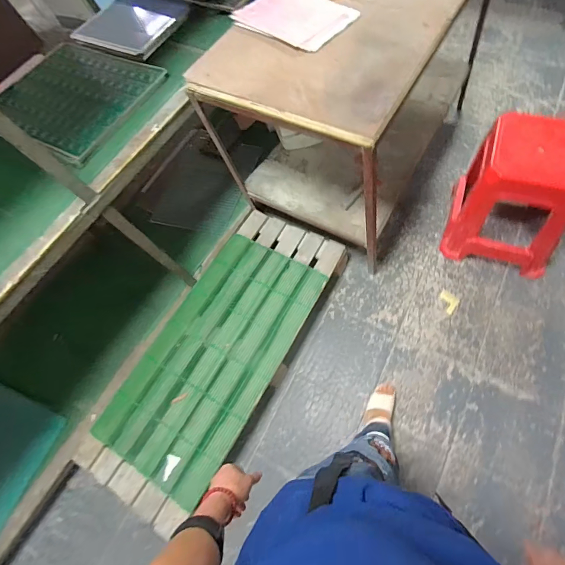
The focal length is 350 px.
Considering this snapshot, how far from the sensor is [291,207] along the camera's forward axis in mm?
1425

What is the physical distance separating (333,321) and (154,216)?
3.372 feet

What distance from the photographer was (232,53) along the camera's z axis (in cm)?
103.1

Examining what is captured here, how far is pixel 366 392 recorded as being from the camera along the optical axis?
1.345 meters

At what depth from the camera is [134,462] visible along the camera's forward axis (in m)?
1.316

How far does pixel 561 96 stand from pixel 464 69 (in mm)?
669

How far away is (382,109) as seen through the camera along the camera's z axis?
84.2cm

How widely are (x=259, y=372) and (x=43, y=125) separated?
104.0 cm

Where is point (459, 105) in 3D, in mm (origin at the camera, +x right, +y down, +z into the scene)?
(983, -981, 1746)

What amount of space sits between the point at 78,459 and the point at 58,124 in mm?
1113

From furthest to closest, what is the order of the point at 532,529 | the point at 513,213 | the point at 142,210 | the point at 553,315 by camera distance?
the point at 142,210 → the point at 513,213 → the point at 553,315 → the point at 532,529

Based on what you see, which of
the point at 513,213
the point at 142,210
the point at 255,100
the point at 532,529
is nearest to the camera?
the point at 255,100

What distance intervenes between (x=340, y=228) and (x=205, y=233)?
0.635 metres

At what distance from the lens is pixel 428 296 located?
1394mm

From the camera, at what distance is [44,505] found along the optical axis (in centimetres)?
145.1

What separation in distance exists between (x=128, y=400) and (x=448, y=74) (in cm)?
195.2

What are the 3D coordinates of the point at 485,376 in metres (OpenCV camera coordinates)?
(0.748, 0.340, 1.235)

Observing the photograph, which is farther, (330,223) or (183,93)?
(330,223)

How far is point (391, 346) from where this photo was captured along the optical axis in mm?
1370

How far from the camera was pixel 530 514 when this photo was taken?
107.1 cm

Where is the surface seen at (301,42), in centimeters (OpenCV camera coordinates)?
(5.9, -72.9, 100.4)

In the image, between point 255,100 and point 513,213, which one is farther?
point 513,213

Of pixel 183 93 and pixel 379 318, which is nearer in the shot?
pixel 183 93
